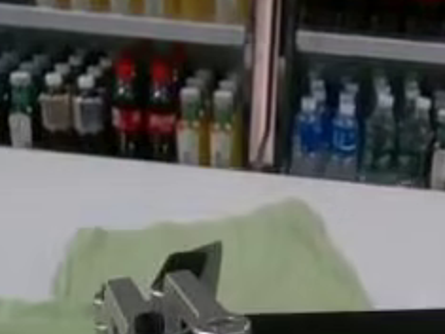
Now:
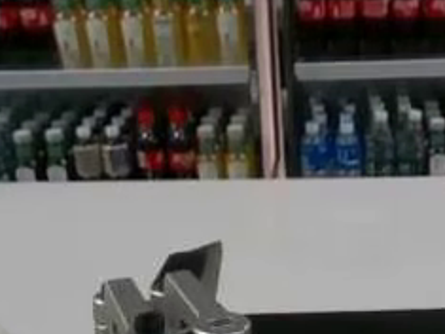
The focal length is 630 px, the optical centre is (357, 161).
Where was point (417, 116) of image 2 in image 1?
[425, 105]
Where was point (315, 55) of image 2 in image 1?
[320, 25]
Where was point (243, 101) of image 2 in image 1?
[235, 66]
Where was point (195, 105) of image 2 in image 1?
[182, 64]
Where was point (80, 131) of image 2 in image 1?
[50, 78]
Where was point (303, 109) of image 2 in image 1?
[301, 82]
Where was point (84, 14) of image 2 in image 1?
out of view
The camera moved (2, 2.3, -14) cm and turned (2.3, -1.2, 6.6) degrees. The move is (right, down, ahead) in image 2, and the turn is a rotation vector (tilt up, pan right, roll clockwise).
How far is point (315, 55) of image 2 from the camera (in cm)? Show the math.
In image 1: (320, 25)
Lens distortion: small
Without the rotation = (320, 25) rotated by (-2.3, 1.2, -6.6) degrees = (320, 56)
Disparity in x = 320 - 315 = 5 px, too small to triangulate
Depth by eye ~ 143.7 cm
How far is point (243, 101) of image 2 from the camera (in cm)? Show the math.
In image 1: (235, 66)
Lens distortion: small
Without the rotation = (235, 66) rotated by (-2.3, 1.2, -6.6) degrees = (241, 106)
Disparity in y = 106 - 101 = 5 px, too small to triangulate
Depth by eye ~ 166.0 cm
